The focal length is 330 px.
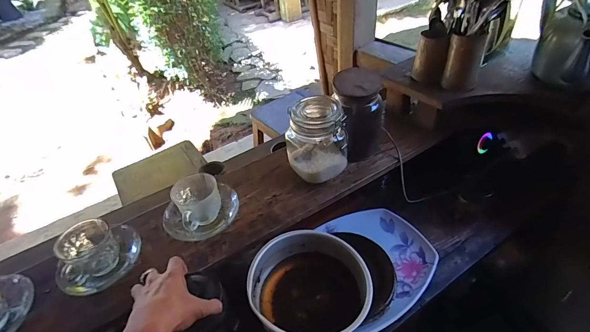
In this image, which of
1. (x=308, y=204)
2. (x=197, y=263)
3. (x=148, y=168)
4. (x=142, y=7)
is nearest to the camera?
(x=197, y=263)

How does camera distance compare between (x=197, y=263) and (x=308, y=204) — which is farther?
(x=308, y=204)

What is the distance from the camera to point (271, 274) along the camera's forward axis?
59.0 centimetres

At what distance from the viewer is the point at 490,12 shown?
614mm

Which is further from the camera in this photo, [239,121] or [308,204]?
[239,121]

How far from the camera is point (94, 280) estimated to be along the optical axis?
0.569 metres

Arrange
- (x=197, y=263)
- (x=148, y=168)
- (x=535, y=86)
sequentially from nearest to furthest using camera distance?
(x=197, y=263) < (x=535, y=86) < (x=148, y=168)

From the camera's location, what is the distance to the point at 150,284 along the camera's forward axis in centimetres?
42.3

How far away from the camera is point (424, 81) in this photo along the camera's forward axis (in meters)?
0.742

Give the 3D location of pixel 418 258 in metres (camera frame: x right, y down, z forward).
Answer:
(0.255, 0.191, 0.678)

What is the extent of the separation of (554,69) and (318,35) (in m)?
0.991

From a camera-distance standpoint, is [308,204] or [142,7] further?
[142,7]

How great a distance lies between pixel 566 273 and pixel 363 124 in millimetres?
868

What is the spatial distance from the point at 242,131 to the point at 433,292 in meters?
2.356

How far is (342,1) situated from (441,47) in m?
0.657

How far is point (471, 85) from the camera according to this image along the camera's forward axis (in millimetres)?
699

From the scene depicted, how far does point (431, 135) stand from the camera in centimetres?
76.1

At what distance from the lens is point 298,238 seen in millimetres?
579

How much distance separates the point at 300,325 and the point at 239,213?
0.747 feet

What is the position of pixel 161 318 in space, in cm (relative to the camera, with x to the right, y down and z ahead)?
(-14.7, 16.8, 36.1)

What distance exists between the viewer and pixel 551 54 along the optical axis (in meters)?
0.661

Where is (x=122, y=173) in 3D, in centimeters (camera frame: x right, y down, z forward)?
(-60.8, 2.8, 115.3)

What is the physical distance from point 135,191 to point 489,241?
1039 mm
